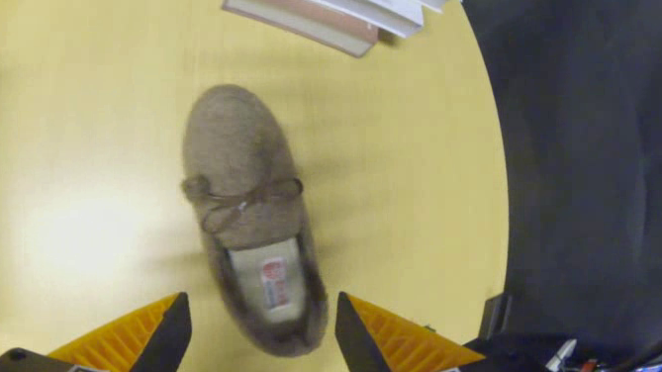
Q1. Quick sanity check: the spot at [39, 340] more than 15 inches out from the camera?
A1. nope

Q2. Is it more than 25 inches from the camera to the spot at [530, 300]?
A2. yep

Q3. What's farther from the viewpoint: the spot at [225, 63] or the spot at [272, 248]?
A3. the spot at [225, 63]

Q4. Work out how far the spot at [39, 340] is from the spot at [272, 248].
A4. approx. 10.3 inches

